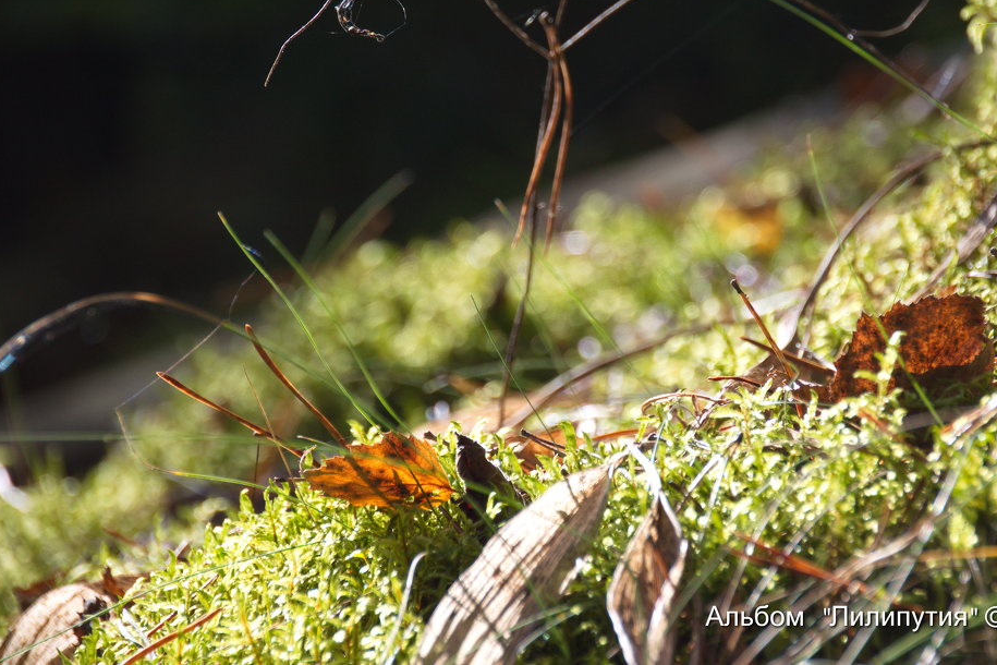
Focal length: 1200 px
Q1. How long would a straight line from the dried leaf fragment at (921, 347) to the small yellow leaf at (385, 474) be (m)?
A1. 0.103 metres or so.

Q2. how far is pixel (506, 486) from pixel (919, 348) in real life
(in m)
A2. I'd say 0.082 metres.

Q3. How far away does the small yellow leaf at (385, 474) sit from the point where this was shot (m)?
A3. The camera is 0.225 metres from the small yellow leaf at (385, 474).

